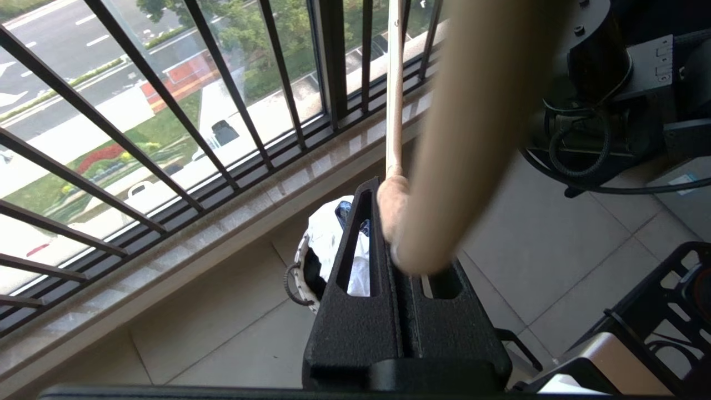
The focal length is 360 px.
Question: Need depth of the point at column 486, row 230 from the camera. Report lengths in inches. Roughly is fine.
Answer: 59 in

